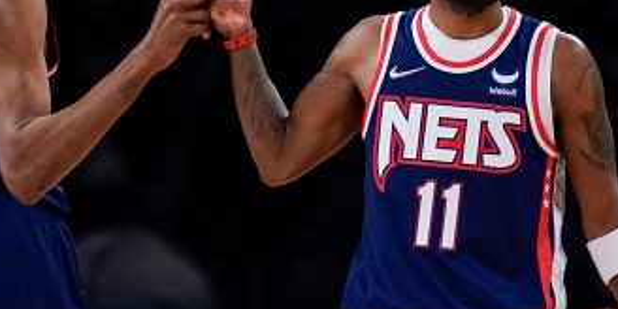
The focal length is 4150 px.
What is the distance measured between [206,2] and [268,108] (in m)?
1.06

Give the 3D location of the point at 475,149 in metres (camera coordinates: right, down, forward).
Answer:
(0.45, -0.01, 11.17)

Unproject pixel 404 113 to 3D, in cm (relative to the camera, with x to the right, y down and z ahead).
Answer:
(26, -11, 1134)

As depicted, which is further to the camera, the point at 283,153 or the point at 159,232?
the point at 159,232

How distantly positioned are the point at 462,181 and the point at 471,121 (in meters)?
0.17

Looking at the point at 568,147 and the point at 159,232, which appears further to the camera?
the point at 159,232

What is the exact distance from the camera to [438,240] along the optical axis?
11147mm

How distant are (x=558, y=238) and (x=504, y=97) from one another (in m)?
0.43

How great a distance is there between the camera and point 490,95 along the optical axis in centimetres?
1126

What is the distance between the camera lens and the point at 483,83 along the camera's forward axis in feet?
37.1

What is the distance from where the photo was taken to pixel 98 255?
19.9 meters

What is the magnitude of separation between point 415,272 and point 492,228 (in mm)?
239

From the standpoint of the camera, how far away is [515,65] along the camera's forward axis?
1130cm

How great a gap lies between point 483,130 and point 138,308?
500cm

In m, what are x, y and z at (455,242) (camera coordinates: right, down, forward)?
(0.39, 0.23, 11.12)

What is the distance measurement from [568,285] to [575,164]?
12737 millimetres

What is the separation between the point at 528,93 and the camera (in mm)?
11211

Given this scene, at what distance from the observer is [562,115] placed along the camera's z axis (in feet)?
36.9

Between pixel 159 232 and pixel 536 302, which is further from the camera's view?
pixel 159 232

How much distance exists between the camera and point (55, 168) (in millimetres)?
10083

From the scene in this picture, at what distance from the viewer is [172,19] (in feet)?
34.6
